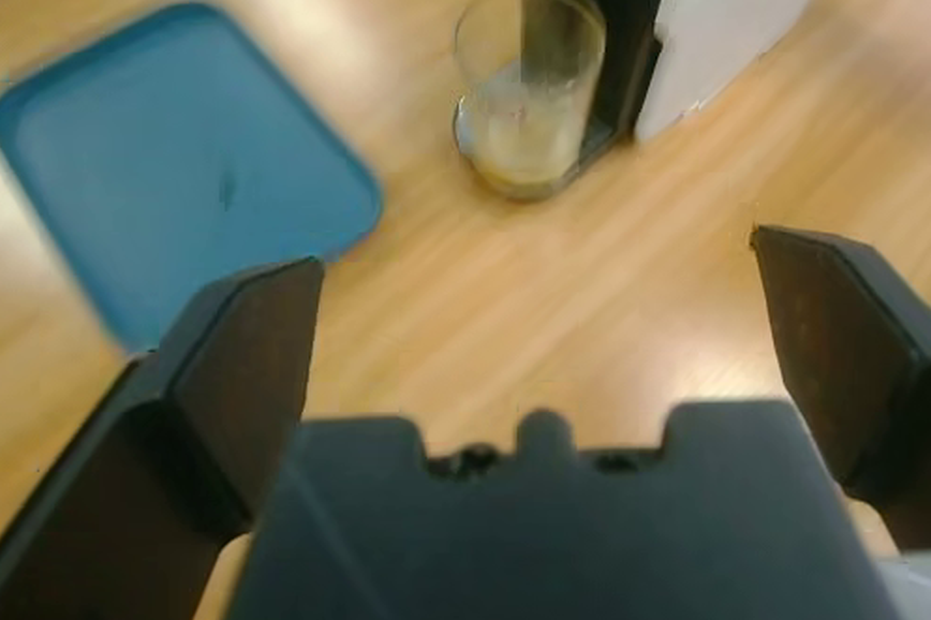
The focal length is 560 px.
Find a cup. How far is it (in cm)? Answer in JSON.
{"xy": [529, 45], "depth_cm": 29.6}
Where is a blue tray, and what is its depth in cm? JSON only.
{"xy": [175, 167], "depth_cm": 34.7}
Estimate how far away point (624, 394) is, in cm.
31.4
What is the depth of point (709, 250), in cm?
34.9
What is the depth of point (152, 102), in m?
0.364
